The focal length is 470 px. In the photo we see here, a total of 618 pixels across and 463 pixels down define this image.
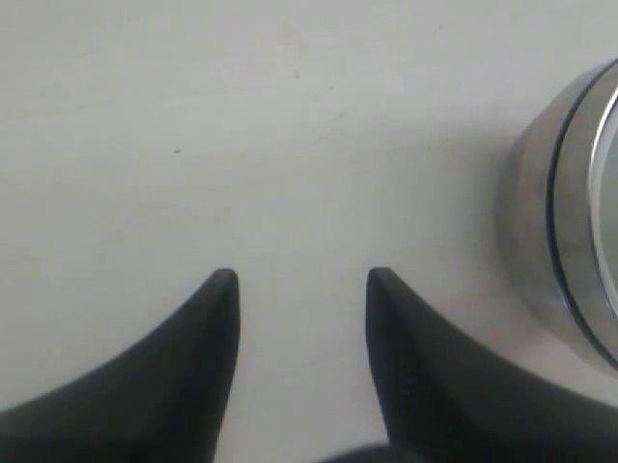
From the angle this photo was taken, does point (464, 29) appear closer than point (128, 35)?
No

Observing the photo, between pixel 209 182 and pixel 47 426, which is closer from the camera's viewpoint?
pixel 47 426

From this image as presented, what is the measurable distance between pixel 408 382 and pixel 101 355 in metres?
0.15

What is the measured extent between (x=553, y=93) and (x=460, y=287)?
0.12 metres

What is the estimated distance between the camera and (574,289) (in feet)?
0.51

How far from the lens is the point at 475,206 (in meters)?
0.24

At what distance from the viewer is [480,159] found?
0.811ft

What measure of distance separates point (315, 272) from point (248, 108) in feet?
0.27

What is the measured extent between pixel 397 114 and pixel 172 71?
0.11 metres

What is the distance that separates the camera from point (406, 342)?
9.4 centimetres

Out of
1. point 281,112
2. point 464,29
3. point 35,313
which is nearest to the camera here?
point 35,313

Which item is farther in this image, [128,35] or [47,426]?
[128,35]

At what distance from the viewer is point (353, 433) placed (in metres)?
0.21

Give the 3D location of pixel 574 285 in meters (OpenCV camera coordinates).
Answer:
(0.086, 0.025, 0.155)

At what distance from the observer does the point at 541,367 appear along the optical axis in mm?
239

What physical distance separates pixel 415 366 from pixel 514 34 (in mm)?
233

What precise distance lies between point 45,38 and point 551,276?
0.22 metres

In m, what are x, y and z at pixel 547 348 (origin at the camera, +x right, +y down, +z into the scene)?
(0.120, 0.070, 0.241)

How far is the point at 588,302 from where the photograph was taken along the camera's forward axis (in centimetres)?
15.3

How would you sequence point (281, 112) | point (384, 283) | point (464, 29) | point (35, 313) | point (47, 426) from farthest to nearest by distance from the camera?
point (464, 29), point (281, 112), point (35, 313), point (384, 283), point (47, 426)

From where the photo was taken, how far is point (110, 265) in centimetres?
20.3

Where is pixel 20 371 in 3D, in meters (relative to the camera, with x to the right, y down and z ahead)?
(-0.114, 0.064, 0.191)

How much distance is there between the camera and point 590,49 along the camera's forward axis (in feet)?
0.89
